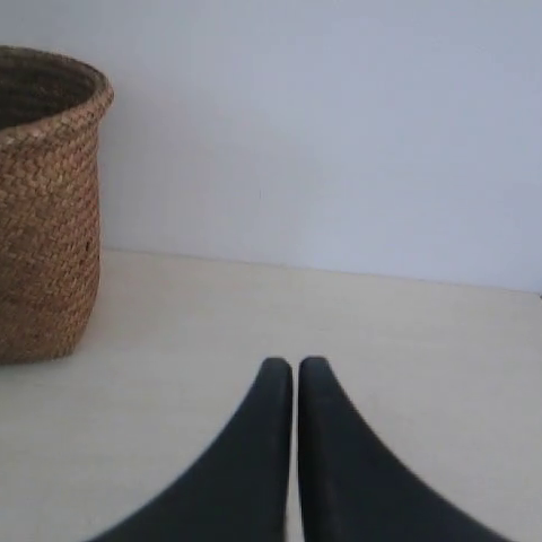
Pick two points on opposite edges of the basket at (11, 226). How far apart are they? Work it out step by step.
True size ≈ 30.1 cm
Edge pixels: (28, 50), (28, 361)
Size in the image = 361 - 50 = 311 px
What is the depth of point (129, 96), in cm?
58.5
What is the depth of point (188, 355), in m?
0.558
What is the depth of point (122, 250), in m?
0.697
